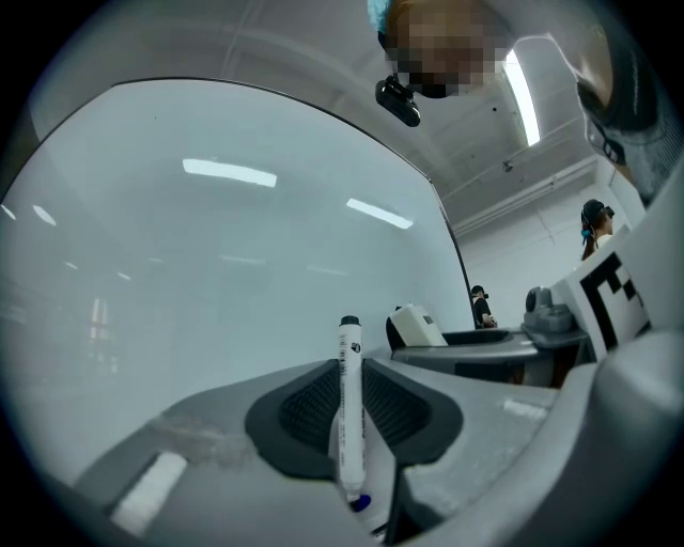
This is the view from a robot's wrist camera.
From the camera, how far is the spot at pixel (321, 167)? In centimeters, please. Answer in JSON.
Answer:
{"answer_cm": 21.9}
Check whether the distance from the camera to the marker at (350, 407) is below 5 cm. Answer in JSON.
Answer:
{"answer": false}
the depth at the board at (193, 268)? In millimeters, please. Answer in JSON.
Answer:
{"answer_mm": 105}
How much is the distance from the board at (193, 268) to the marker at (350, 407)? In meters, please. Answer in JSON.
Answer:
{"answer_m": 0.160}
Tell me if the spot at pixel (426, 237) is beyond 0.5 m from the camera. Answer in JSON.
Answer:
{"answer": false}
